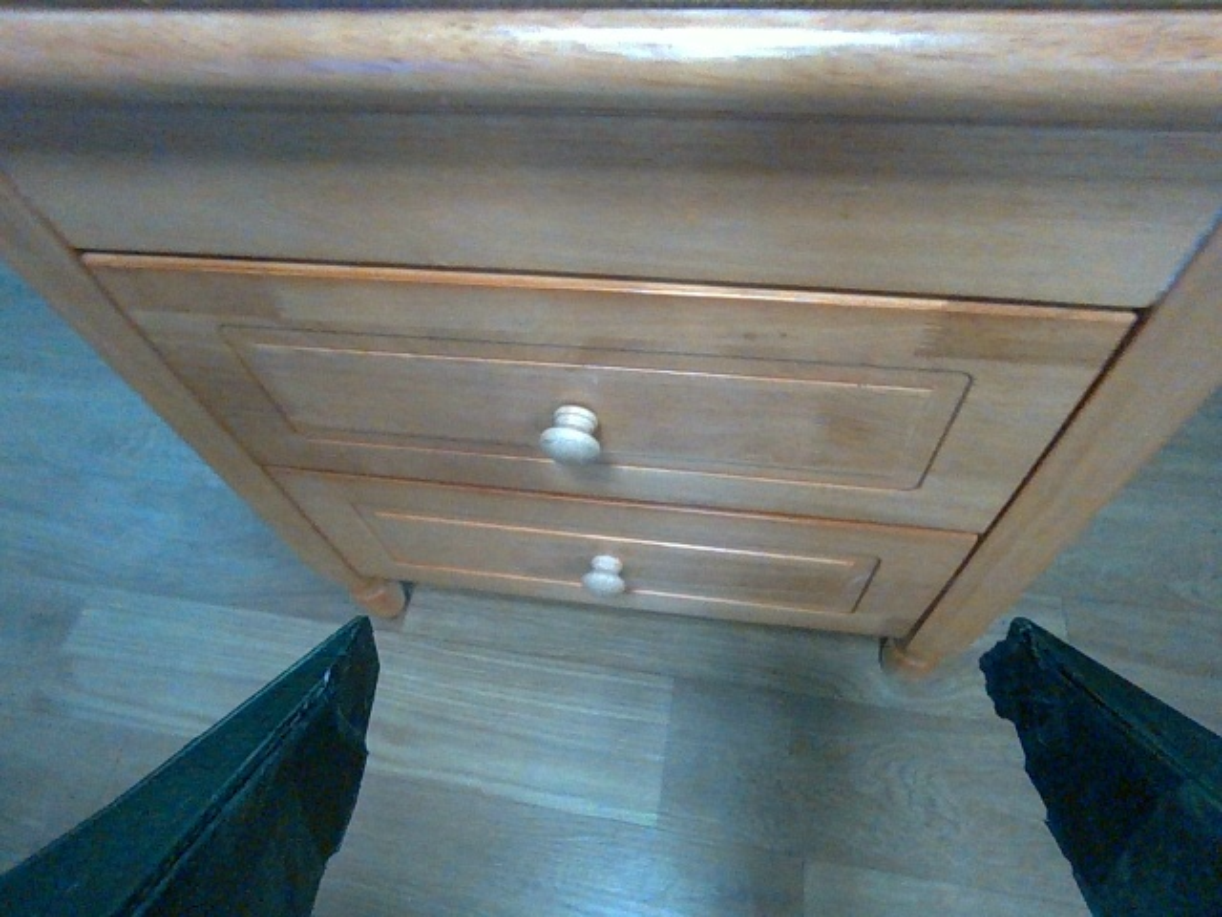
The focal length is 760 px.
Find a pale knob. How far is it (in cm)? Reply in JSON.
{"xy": [569, 444], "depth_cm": 30.6}
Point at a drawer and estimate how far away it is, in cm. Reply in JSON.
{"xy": [684, 562], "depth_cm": 42.9}
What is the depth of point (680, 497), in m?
0.366
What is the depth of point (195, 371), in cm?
33.8
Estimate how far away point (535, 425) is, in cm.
33.1
